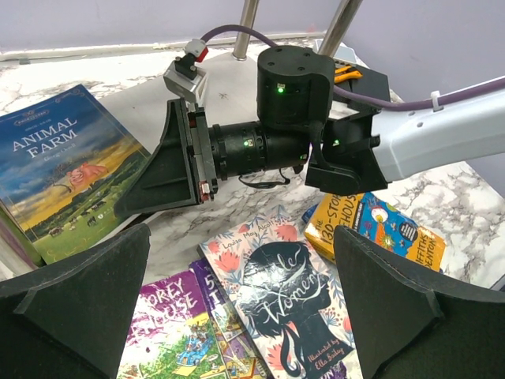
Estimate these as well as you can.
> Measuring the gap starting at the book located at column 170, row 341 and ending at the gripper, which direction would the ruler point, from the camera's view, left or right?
right
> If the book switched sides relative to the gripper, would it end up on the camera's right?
yes
